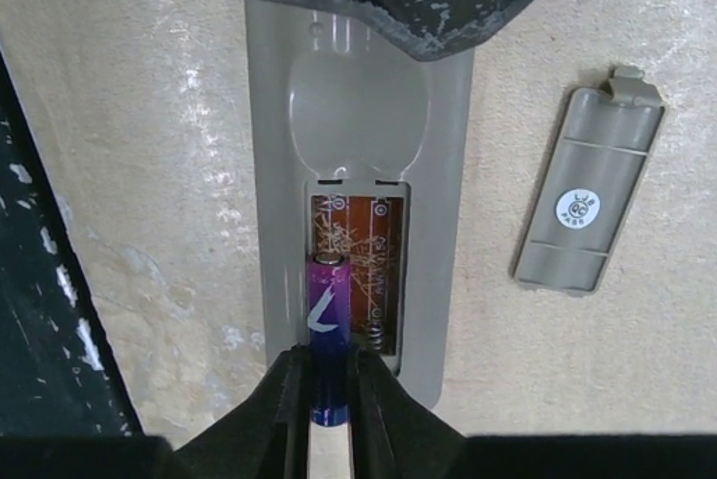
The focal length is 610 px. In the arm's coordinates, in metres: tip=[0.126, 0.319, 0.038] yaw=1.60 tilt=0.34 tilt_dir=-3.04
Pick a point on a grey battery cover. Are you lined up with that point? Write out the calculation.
Grey battery cover: pixel (613, 113)
Where the gripper would land: (334, 278)
Offset right in the image ≈ 0.067 m
Offset up in the image ≈ 0.049 m
Image right, in the arm's axes = (cos(yaw), sin(yaw)) = (cos(1.60), sin(1.60)) = (-0.029, 1.000)
Image up, in the arm's axes = (-sin(yaw), cos(yaw)) = (-1.000, -0.029)
Move = offset right × image right + offset up × image up = 0.067 × (-0.029, 1.000) + 0.049 × (-1.000, -0.029) = (-0.051, 0.066) m
Goal = tip + move = (0.126, 0.319) + (-0.051, 0.066) = (0.075, 0.385) m
Length of the move = √((-0.051)² + 0.066²) = 0.083 m
Lined up (within 0.02 m)? 0.083 ≥ 0.02, so no
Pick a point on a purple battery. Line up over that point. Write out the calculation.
Purple battery: pixel (329, 277)
Where the gripper would land: (334, 278)
Offset right in the image ≈ -0.001 m
Offset up in the image ≈ 0.017 m
Image right, in the arm's axes = (cos(yaw), sin(yaw)) = (cos(1.60), sin(1.60)) = (-0.029, 1.000)
Image up, in the arm's axes = (-sin(yaw), cos(yaw)) = (-1.000, -0.029)
Move = offset right × image right + offset up × image up = -0.001 × (-0.029, 1.000) + 0.017 × (-1.000, -0.029) = (-0.017, -0.001) m
Goal = tip + move = (0.126, 0.319) + (-0.017, -0.001) = (0.109, 0.318) m
Length of the move = √((-0.017)² + (-0.001)²) = 0.017 m
Lined up to begin with (within 0.02 m)? 0.017 < 0.02, so yes
